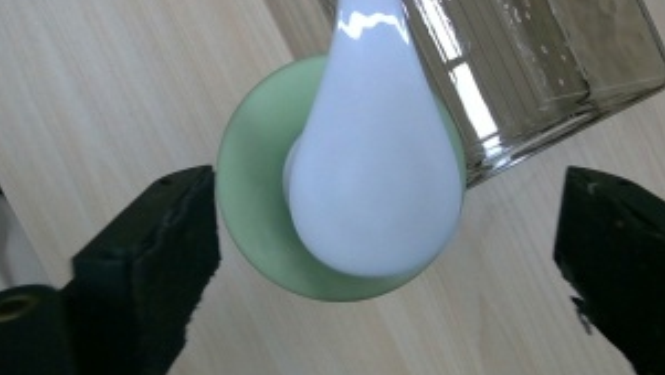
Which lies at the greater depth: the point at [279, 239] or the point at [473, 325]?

point at [473, 325]

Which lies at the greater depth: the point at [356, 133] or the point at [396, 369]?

point at [396, 369]

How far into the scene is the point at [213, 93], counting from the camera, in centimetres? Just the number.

32.5

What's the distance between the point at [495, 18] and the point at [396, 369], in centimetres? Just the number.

25.8

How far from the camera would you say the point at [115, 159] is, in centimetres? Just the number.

32.4

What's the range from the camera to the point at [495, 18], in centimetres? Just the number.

33.2

